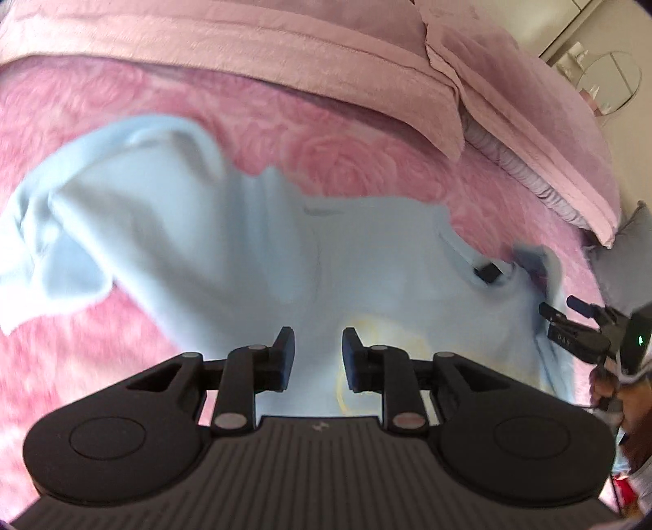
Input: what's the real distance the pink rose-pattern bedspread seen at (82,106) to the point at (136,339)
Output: About 280 mm
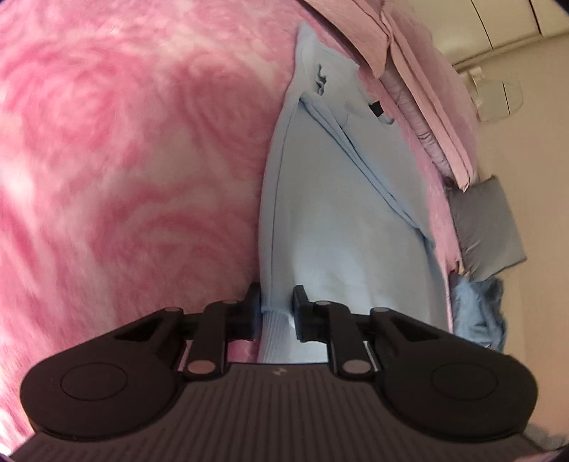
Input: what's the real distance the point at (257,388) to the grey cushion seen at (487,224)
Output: About 1175 mm
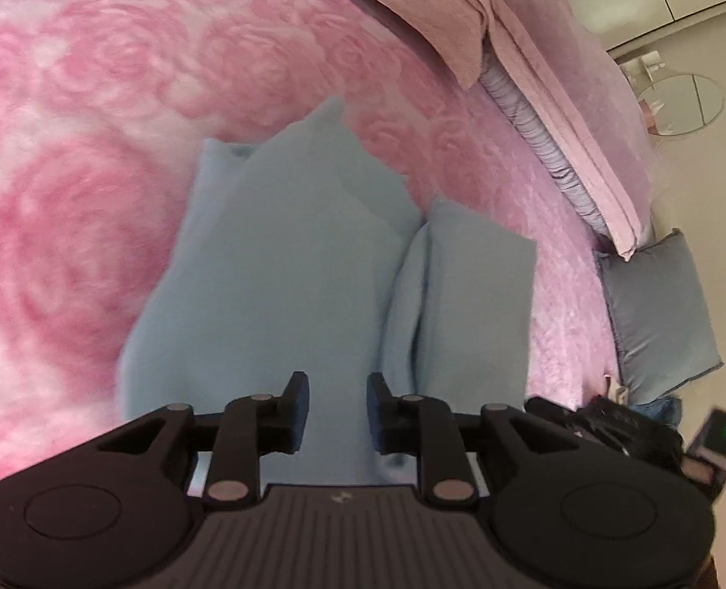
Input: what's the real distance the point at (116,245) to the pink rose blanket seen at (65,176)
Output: About 52 mm
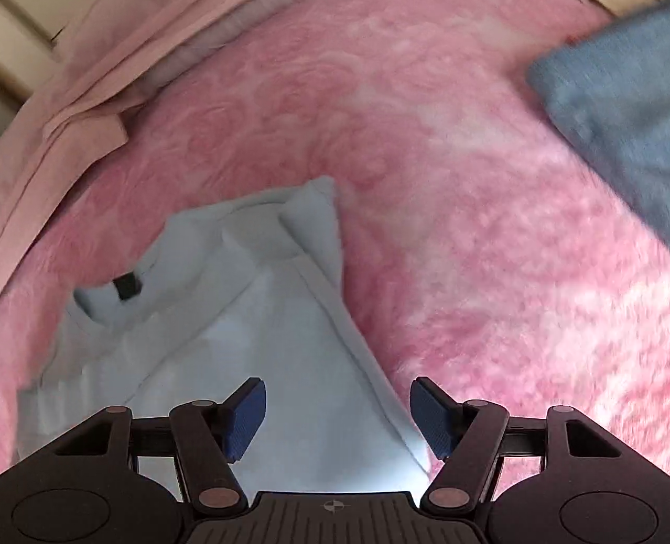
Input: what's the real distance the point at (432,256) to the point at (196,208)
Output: About 269 mm
